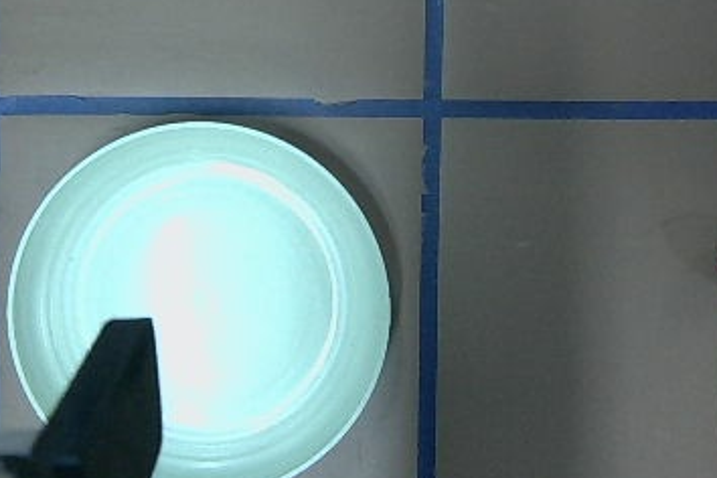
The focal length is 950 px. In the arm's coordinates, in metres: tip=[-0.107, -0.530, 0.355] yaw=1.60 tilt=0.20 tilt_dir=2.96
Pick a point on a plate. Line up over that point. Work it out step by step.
Plate: pixel (205, 229)
Spot straight below the gripper: (384, 177)
Gap right in the picture ≈ -0.096 m
Gap up in the picture ≈ -0.026 m
Picture right, in the arm's axes = (cos(yaw), sin(yaw)) = (cos(1.60), sin(1.60)) = (-0.029, 1.000)
Picture up, in the arm's axes = (-sin(yaw), cos(yaw)) = (-1.000, -0.029)
Move = gap right × picture right + gap up × picture up = -0.096 × (-0.029, 1.000) + (-0.026) × (-1.000, -0.029) = (0.029, -0.095) m
Goal = tip + move = (-0.107, -0.530) + (0.029, -0.095) = (-0.078, -0.625) m
Distance to move = √(0.029² + (-0.095)²) = 0.099 m
Lined up to begin with (within 0.02 m)? 0.099 ≥ 0.02, so no
